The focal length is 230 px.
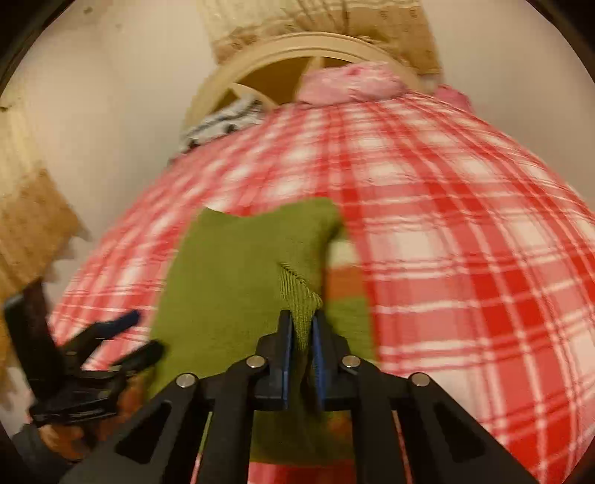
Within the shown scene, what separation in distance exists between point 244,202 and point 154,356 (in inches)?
13.18

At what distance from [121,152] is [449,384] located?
2387 millimetres

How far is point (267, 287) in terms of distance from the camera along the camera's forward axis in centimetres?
16.9

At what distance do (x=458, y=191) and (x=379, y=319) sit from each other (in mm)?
238

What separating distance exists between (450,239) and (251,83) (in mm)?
1661

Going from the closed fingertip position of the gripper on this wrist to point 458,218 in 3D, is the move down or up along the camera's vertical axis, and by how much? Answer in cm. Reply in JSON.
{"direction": "up", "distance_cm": 8.5}

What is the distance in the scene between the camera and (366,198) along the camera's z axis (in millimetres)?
320

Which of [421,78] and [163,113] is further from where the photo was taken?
[163,113]

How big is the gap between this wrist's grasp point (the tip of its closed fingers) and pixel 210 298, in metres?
0.096

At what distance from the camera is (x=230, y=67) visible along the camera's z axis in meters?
1.156

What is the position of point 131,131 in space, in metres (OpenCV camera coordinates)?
(-1.618, -1.196, 1.503)

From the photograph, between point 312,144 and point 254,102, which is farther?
point 254,102

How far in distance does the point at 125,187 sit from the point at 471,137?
2.282 meters

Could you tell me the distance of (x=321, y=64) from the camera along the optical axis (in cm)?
111.1

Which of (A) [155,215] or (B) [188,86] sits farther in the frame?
(B) [188,86]

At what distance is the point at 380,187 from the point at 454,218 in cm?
12.9

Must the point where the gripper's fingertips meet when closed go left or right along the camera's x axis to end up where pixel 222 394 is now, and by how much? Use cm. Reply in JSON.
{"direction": "left", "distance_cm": 2.5}

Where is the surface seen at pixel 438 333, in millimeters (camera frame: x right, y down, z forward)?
(118, 66, 160)

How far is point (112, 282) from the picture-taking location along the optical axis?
406 millimetres

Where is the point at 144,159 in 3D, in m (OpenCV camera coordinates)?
(-1.516, -0.943, 1.707)

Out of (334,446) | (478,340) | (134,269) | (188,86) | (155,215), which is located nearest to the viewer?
(334,446)

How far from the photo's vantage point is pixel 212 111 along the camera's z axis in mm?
1416

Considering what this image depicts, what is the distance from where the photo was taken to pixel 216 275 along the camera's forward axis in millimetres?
200

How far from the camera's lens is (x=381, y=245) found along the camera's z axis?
0.255 metres

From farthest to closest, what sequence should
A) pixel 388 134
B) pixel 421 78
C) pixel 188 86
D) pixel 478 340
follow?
pixel 188 86 > pixel 421 78 > pixel 388 134 > pixel 478 340

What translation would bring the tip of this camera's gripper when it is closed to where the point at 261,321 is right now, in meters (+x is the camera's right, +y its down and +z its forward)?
(-0.028, 0.009, 0.024)

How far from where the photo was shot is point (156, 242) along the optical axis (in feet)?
1.444
